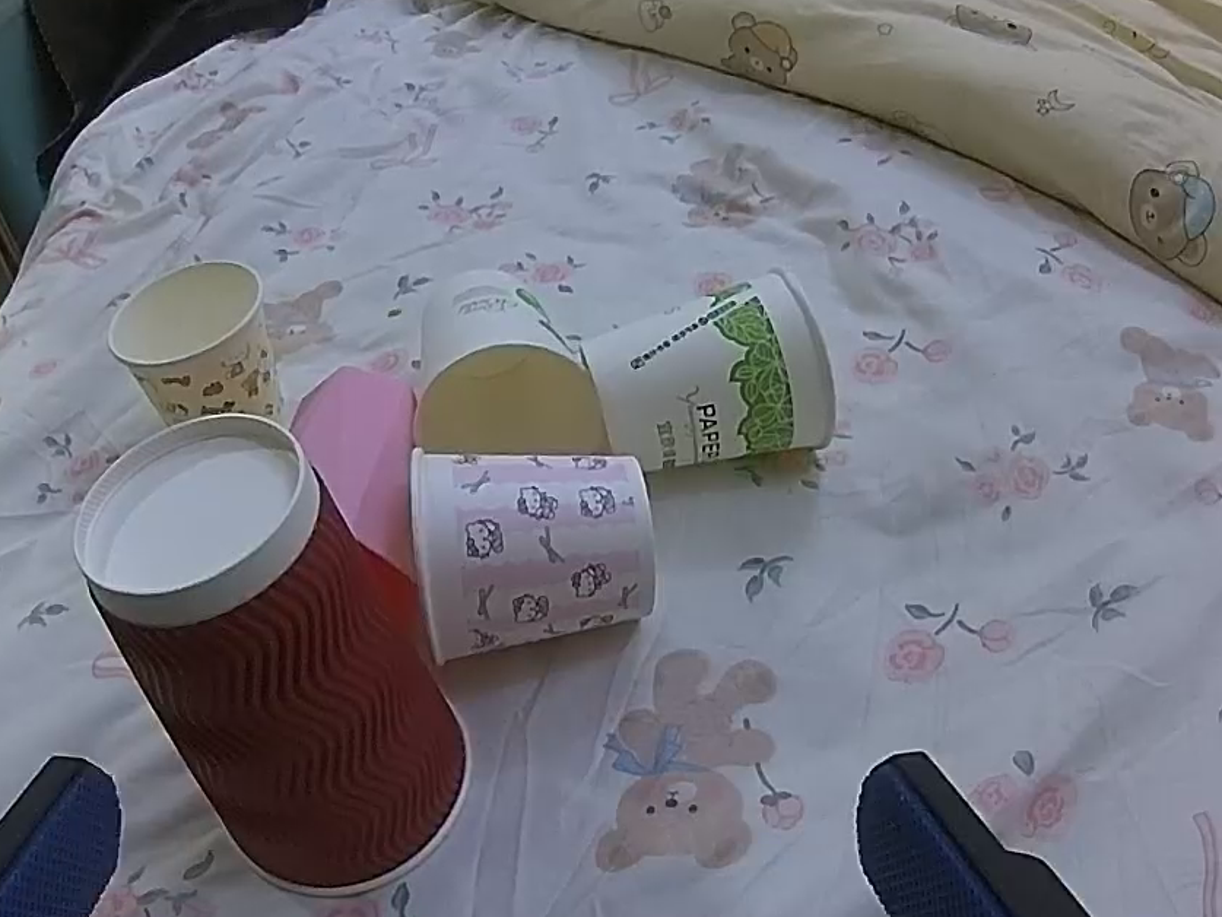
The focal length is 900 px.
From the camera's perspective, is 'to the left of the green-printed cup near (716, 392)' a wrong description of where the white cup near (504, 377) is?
No
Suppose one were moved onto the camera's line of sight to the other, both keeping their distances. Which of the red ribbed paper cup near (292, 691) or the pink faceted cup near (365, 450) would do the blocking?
The red ribbed paper cup
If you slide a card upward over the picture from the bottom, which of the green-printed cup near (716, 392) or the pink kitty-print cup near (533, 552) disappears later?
The green-printed cup
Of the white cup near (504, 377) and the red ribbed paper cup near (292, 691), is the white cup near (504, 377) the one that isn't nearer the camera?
Yes
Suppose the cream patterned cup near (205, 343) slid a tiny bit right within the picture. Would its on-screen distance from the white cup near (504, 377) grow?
No
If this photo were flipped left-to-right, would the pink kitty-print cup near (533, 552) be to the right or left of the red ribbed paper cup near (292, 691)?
Left
